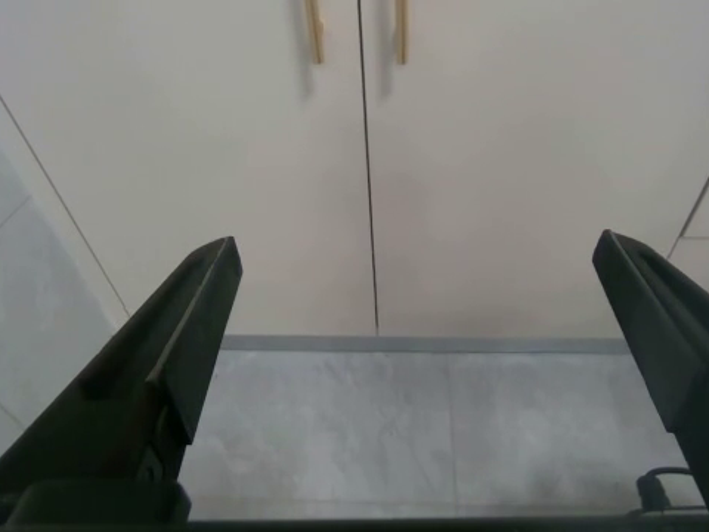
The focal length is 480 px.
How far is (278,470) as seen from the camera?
72.6cm

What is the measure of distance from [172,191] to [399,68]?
12.33 inches

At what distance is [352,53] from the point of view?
46.8cm

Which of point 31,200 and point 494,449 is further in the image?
point 494,449

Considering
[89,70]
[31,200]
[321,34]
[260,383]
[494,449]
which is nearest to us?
[321,34]

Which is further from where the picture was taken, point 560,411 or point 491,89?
point 560,411

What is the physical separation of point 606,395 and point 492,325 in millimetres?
244

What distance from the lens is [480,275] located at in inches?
25.92

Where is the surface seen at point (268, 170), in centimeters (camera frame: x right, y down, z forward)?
(-9.9, -11.2, 56.8)

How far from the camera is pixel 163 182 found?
23.16 inches

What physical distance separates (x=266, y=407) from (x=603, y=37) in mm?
694

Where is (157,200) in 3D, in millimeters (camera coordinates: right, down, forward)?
(-243, -81, 607)

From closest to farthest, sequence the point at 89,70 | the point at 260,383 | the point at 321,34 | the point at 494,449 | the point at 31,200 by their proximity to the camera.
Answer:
the point at 321,34, the point at 89,70, the point at 31,200, the point at 494,449, the point at 260,383

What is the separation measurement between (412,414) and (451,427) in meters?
0.065

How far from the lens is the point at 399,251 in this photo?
639 mm

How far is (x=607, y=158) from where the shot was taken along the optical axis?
1.712 ft

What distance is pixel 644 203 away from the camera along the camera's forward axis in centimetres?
55.8

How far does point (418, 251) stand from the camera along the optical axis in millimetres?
636

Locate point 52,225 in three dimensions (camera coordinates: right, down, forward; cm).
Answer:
(-39.7, -5.3, 64.8)

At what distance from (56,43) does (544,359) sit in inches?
31.91

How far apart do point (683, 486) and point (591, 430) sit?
0.143 metres

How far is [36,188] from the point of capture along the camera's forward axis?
60.9cm

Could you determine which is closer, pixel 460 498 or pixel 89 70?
pixel 89 70
